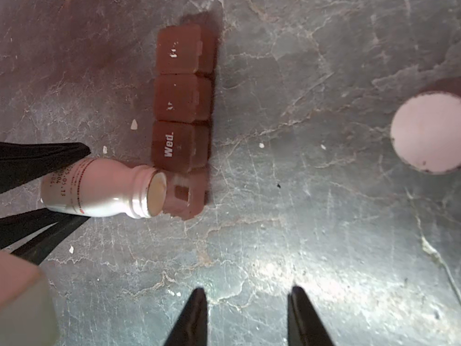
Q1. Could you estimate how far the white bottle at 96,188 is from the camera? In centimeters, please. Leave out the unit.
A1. 18.2

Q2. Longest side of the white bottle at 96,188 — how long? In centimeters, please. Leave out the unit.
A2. 7.5

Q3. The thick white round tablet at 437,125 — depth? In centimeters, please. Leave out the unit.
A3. 12.7

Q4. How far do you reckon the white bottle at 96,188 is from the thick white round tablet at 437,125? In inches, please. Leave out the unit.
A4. 7.0

